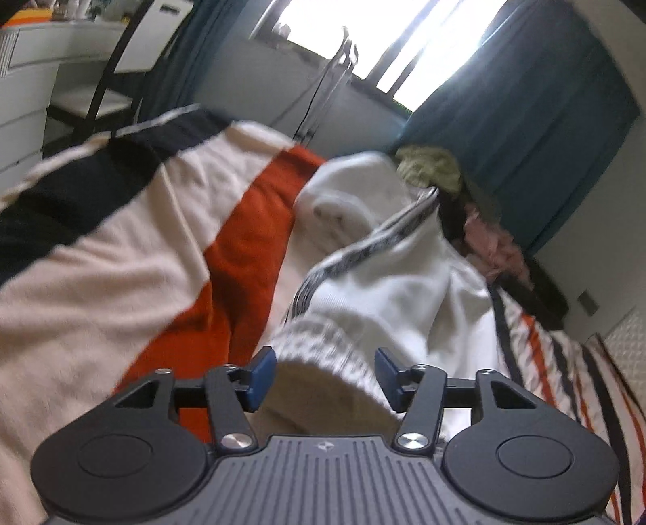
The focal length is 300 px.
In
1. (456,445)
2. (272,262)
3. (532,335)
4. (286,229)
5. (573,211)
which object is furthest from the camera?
(573,211)

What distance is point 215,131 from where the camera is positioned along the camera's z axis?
1.624 feet

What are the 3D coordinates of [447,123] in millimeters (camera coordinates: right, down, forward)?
(709, -902, 1493)

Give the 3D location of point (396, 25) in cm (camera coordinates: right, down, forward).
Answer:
(44.5, -160.4, 136.8)

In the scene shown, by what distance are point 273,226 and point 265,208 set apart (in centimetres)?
4.0

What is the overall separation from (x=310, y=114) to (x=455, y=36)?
3.705 feet

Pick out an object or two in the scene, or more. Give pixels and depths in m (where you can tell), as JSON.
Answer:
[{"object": "white garment", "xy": [387, 282]}, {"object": "chair", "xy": [147, 42]}, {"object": "striped bedspread", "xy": [120, 250], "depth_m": 0.218}, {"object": "ribbed waistband", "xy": [323, 347]}]

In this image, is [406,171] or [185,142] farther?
[406,171]

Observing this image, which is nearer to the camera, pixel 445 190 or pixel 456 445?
pixel 456 445

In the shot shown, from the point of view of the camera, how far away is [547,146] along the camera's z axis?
4.858 feet

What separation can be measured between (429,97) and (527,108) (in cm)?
68.7

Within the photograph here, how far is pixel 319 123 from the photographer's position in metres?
1.573

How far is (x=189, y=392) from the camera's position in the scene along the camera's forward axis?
0.084 m

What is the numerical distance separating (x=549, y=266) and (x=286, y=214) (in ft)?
7.301

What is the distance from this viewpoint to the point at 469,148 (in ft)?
5.152

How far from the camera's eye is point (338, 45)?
1470 mm

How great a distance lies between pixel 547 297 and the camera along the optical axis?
163.8 centimetres

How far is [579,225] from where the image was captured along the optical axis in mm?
1649
